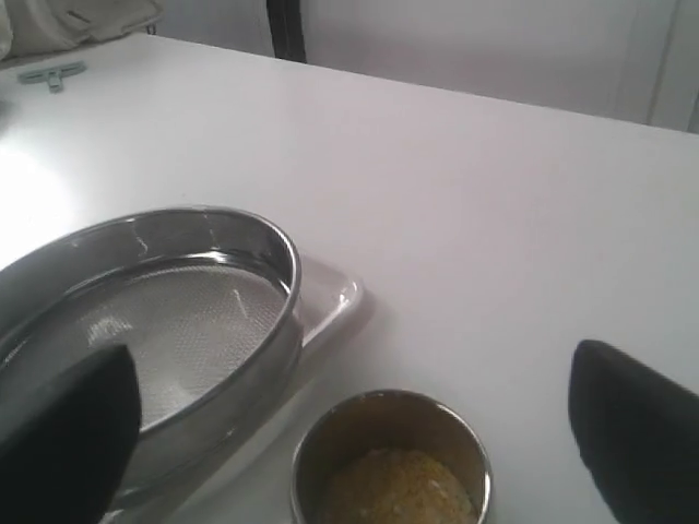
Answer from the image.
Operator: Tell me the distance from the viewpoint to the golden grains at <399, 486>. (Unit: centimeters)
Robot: 21.9 cm
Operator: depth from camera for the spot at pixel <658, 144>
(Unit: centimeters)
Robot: 53.7 cm
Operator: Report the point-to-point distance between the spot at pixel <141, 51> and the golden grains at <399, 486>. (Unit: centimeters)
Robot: 91.6 cm
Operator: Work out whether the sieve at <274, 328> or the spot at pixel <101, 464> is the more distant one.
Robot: the sieve at <274, 328>
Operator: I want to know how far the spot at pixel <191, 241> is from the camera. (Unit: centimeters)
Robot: 41.0 cm
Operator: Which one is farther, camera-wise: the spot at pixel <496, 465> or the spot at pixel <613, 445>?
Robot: the spot at pixel <496, 465>
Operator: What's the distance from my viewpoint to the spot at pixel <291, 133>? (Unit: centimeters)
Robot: 61.7 cm
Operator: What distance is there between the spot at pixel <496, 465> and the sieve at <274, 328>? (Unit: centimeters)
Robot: 12.8 cm
